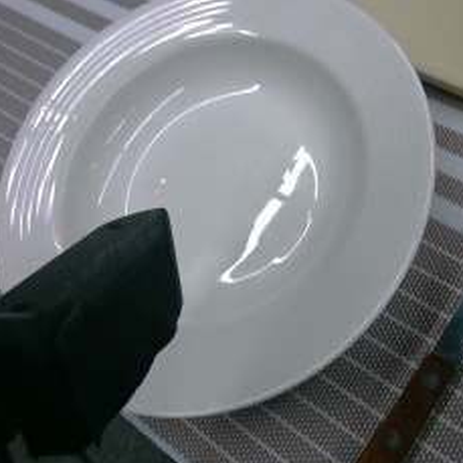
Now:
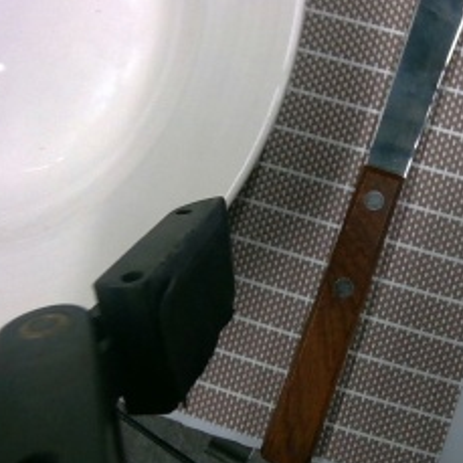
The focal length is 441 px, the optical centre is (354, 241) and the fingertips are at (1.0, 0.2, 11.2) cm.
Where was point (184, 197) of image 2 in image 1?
[307, 342]
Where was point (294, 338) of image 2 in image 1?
out of view
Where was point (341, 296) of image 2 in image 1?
[389, 446]
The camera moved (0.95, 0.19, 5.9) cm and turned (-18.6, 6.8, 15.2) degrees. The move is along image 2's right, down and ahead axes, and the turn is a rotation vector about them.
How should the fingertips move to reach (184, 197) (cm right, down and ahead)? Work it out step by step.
Match in image 1: (307, 342)
Lens distortion: small
Corrected for the turn = (307, 342) rotated by (18.6, -6.8, -15.2) degrees = (264, 215)
Parallax in x = 264 − 184 = 80 px
Pixels from centre = 264 − 354 = -90 px
Depth = (focal length × move right − pixels from centre × move ahead) / parallax = (441 × 0.95 − (-90) × 5.9) / 80 = (418.95 − (-531)) / 80 = 949.95 / 80 = 11.9 cm
Right of the camera = (x − centre x) × depth / focal length = (184 − 354) × 11.9 / 441 = -4.6 cm
Down from the camera = (y − centre y) × depth / focal length = (197 − 241) × 11.9 / 441 = -1.2 cm
Offset = (right, down, depth) − fingertips = (-4.6, -1.2, 11.9) − (1.0, 0.2, 11.2) = (-5.6, -1.4, 0.7) cm
Between the fingers? no
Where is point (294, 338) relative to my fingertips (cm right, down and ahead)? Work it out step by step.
Match in image 1: out of view, so can't triangulate
Depth ≈ 14.7 cm
Right of the camera = (x − centre x) × depth / focal length = (294 − 354) × 14.7 / 441 = -2.0 cm
Down from the camera = (y − centre y) × depth / focal length = (338 − 241) × 14.7 / 441 = 3.2 cm
Offset = (right, down, depth) − fingertips = (-2.0, 3.2, 14.7) − (1.0, 0.2, 11.2) = (-3.0, 3.0, 3.5) cm
Between the fingers? no
